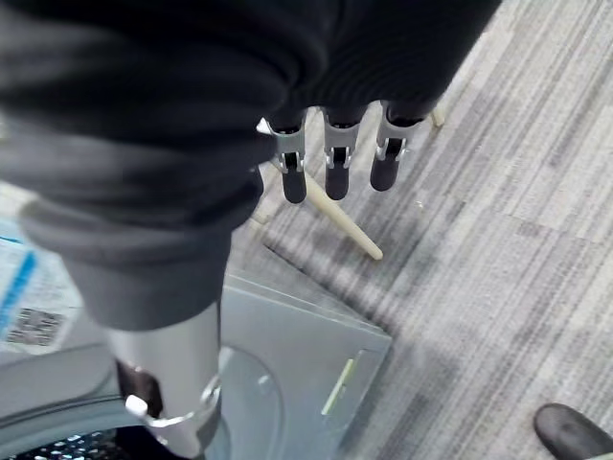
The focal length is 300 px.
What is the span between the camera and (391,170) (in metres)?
0.17

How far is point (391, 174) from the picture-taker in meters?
0.17

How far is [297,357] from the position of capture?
33.1 centimetres

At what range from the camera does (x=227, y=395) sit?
283mm

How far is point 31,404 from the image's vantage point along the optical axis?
172mm

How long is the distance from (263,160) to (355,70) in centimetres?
3.5

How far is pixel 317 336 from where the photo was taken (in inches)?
13.53

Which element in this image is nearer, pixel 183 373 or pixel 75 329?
pixel 183 373

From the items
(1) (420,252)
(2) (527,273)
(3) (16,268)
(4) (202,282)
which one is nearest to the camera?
(4) (202,282)

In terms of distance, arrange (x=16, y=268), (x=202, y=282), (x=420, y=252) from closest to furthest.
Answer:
(x=202, y=282) → (x=16, y=268) → (x=420, y=252)

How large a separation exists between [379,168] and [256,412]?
275 millimetres

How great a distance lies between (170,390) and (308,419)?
0.38m

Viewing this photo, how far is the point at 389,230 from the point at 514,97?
332 millimetres

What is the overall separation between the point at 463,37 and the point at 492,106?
65.0 centimetres

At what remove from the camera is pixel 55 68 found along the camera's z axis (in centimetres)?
3.9

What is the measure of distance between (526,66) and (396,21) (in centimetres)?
72.2

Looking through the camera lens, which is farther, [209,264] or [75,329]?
[75,329]

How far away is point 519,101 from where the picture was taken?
1.825 feet

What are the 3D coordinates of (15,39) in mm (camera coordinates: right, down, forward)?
(-35, -26, 38)

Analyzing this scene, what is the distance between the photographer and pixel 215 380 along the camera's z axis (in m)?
0.08

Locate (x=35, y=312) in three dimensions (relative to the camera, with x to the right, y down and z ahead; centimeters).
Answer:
(-13.6, 3.6, 16.1)

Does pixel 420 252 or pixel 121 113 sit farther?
pixel 420 252

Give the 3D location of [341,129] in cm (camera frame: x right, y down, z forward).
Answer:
(2.5, -5.8, 15.3)
